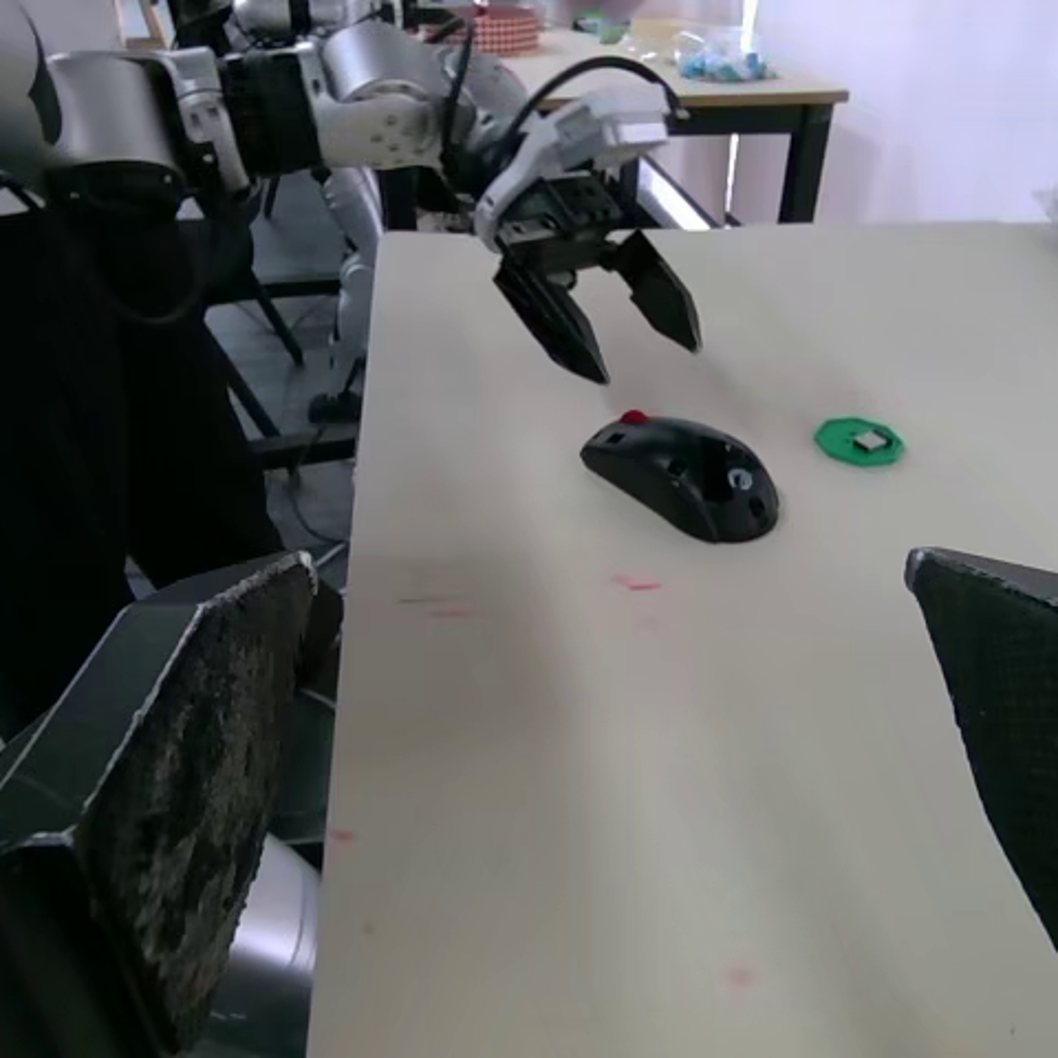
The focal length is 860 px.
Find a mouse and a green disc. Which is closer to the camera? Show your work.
Mouse: at (688, 472), depth ≈ 40.8 cm
Green disc: at (860, 441), depth ≈ 46.7 cm
Compare the depths: 40.8 < 46.7
Closer to the camera: mouse
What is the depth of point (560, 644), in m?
0.349
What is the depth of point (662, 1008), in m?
0.233
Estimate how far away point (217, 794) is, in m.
0.073
